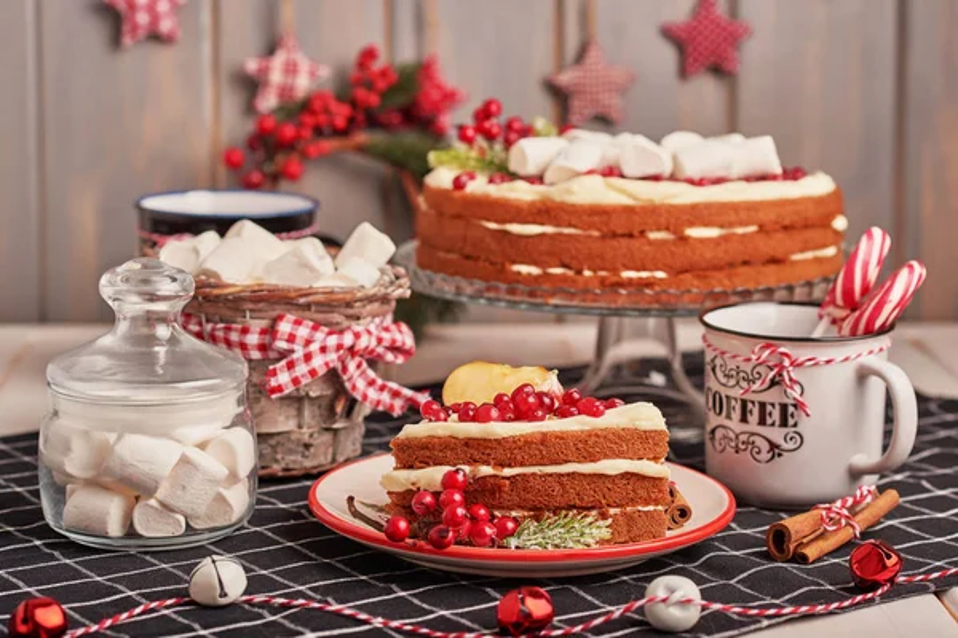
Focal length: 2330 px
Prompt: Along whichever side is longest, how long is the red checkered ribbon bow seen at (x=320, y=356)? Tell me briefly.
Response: Roughly 5.1 in.

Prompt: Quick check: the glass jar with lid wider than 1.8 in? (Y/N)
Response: Y.

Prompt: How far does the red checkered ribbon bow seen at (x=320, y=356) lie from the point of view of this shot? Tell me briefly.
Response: Somewhere near 48.1 in.

